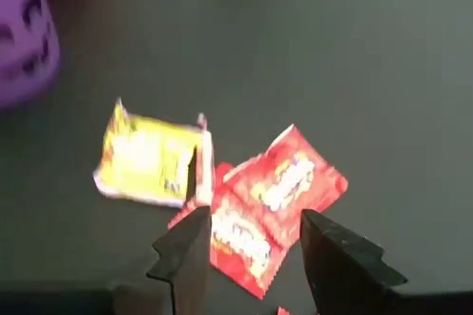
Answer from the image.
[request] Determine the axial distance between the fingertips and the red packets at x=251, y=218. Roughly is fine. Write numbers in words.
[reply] one hundred eleven millimetres
